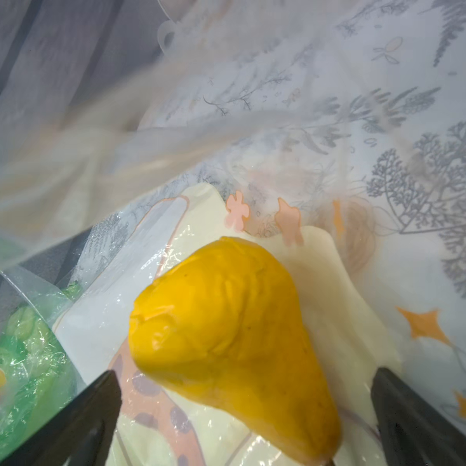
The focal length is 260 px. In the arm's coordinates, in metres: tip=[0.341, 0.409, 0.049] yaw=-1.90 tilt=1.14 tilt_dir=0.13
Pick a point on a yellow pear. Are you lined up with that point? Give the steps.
Yellow pear: pixel (228, 331)
Where the gripper would land if lowered vertically: (244, 383)
Offset right in the picture ≈ 0.012 m (measured in the arm's xy plane; from this camera angle, the point appears left of the landing spot)
Offset up in the picture ≈ 0.012 m
Picture right, in the arm's axes = (cos(yaw), sin(yaw)) = (cos(-1.90), sin(-1.90)) = (-0.323, -0.946)
Picture up, in the arm's axes = (-sin(yaw), cos(yaw)) = (0.946, -0.323)
Move = offset right * picture right + offset up * picture up = 0.012 * (-0.323, -0.946) + 0.012 * (0.946, -0.323) = (0.007, -0.015) m
Goal = tip + move = (0.341, 0.409) + (0.007, -0.015) = (0.348, 0.394) m
Length of the move = sqrt(0.007^2 + (-0.015)^2) = 0.017 m
Lined up (within 0.02 m)? 0.017 < 0.02, so yes
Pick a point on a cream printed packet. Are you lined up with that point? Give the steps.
Cream printed packet: pixel (330, 275)
Where the gripper would land if lowered vertically: (244, 383)
Offset right in the picture ≈ 0.022 m
Offset up in the picture ≈ 0.043 m
Picture right, in the arm's axes = (cos(yaw), sin(yaw)) = (cos(-1.90), sin(-1.90)) = (-0.323, -0.946)
Picture up, in the arm's axes = (-sin(yaw), cos(yaw)) = (0.946, -0.323)
Move = offset right * picture right + offset up * picture up = 0.022 * (-0.323, -0.946) + 0.043 * (0.946, -0.323) = (0.034, -0.035) m
Goal = tip + move = (0.341, 0.409) + (0.034, -0.035) = (0.375, 0.374) m
Length of the move = sqrt(0.034^2 + (-0.035)^2) = 0.049 m
Lined up (within 0.02 m)? 0.049 >= 0.02, so no
